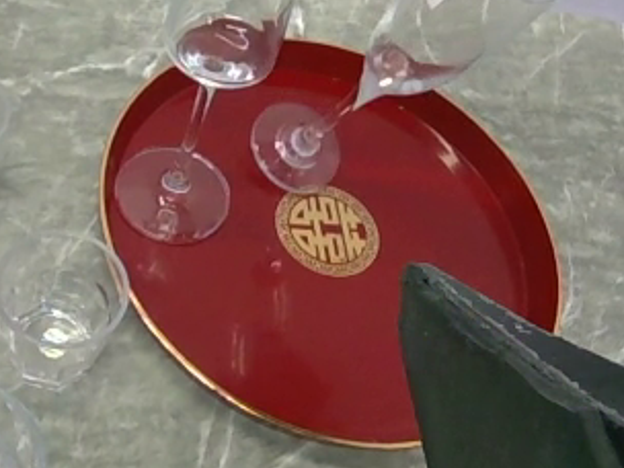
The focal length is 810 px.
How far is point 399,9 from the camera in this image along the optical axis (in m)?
0.413

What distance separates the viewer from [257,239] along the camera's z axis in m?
0.507

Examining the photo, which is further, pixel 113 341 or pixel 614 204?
pixel 614 204

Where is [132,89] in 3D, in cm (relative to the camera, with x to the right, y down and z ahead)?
(-12.5, -10.1, 54.5)

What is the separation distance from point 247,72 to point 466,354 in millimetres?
296

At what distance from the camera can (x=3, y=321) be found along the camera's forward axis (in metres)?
0.423

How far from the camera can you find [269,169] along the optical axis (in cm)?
54.0

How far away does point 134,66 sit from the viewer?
557mm

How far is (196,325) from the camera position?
458 millimetres

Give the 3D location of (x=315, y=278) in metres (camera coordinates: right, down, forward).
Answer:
(0.001, 0.027, 0.506)

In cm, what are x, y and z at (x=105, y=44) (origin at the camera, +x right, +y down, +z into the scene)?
(-14.9, -13.7, 56.0)

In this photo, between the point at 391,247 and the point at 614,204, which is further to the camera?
the point at 614,204

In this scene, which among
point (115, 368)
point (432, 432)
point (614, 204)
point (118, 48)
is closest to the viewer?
point (432, 432)

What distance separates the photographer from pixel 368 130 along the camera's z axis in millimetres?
594

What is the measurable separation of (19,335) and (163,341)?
0.079 meters

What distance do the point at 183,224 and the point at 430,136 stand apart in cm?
21.5

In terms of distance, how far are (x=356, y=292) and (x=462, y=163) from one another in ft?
0.500

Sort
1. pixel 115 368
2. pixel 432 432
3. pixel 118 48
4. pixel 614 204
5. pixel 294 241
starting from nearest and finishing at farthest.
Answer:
1. pixel 432 432
2. pixel 115 368
3. pixel 294 241
4. pixel 118 48
5. pixel 614 204

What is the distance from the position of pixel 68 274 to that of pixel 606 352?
351 mm

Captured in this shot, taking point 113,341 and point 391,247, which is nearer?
point 113,341

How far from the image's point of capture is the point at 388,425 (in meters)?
0.467

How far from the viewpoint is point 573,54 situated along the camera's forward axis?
0.738m
